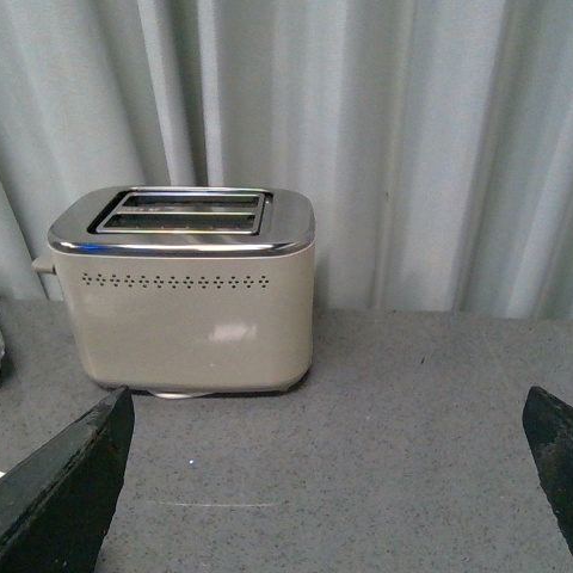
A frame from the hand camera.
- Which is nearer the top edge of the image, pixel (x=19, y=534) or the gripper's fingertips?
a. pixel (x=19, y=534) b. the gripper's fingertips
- b
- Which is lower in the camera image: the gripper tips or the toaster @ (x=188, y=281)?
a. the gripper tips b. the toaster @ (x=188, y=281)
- a
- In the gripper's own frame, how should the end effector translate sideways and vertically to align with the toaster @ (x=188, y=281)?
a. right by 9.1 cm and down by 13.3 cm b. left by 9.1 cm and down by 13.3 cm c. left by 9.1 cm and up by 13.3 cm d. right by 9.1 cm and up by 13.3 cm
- b
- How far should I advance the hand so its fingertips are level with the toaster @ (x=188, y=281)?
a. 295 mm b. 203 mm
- a
